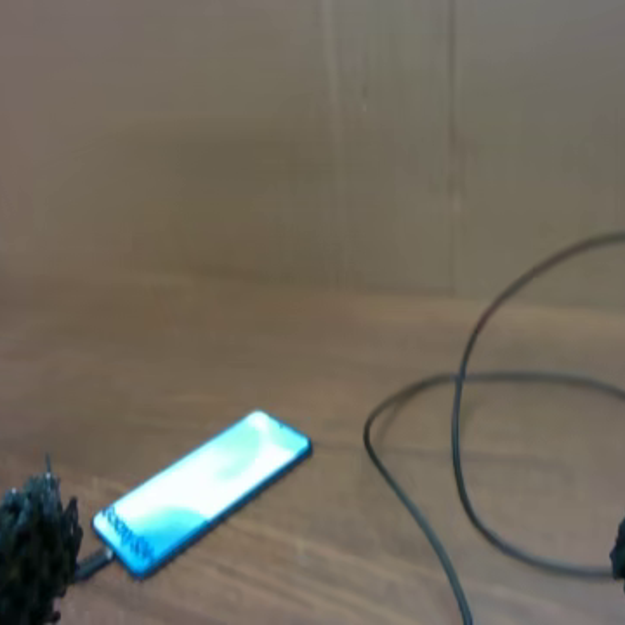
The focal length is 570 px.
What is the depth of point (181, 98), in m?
0.71
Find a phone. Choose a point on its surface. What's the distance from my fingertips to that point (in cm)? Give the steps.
Where the fingertips would meet: pixel (359, 517), depth ~ 9.5 cm
Phone: pixel (167, 513), depth ~ 40.4 cm
Ahead = object depth - fingertip depth = 40.4 - 9.5 = 30.9 cm
Right of the fingertips ~ -13.9 cm
Down from the fingertips ~ 11.1 cm
Straight-line distance = sqrt(ahead**2 + right**2 + down**2) = sqrt(30.9**2 + (-13.9)**2 + 11.1**2) = 35.7 cm
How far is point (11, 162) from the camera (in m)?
0.88
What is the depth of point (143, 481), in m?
0.45
